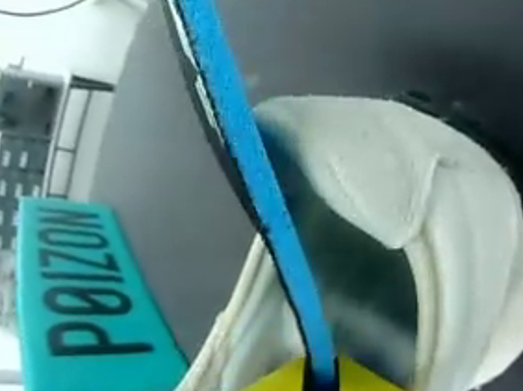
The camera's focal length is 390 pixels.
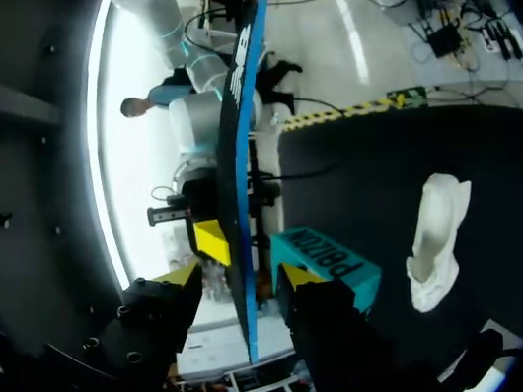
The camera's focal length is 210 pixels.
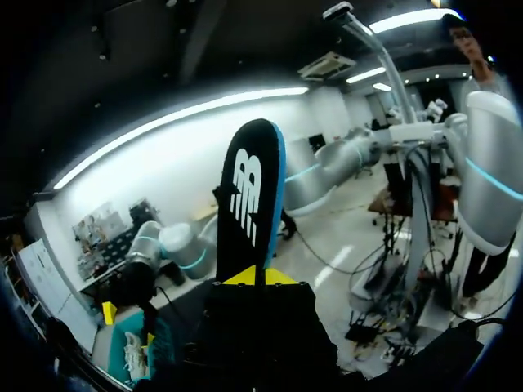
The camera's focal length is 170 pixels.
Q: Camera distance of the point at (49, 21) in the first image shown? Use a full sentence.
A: From the lens, the point at (49, 21) in the first image shown is about 230 centimeters away.
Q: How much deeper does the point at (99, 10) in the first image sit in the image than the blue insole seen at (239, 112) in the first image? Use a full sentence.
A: With the blue insole seen at (239, 112) in the first image set to zero depth, the point at (99, 10) in the first image sits at 236 centimeters.
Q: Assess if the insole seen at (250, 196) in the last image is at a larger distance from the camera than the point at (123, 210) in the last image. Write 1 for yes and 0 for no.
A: 0
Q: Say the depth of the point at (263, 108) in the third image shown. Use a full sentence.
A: The distance between the lens and the point at (263, 108) in the third image shown is 349 centimeters.
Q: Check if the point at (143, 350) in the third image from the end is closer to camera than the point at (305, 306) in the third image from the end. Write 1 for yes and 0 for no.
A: 0
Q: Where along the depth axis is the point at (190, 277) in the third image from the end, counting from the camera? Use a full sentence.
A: The point at (190, 277) in the third image from the end lies at roughly 36 centimeters from the camera.
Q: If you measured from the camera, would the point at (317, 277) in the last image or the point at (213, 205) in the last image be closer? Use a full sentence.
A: For the point at (317, 277) in the last image versus the point at (213, 205) in the last image, closer to the camera is the point at (317, 277) in the last image.
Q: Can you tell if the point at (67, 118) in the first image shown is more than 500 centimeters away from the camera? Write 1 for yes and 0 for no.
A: 0
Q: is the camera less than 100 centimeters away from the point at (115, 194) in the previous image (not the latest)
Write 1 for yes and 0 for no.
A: 0
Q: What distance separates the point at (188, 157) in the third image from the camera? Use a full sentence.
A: The depth of the point at (188, 157) in the third image is 283 centimeters.
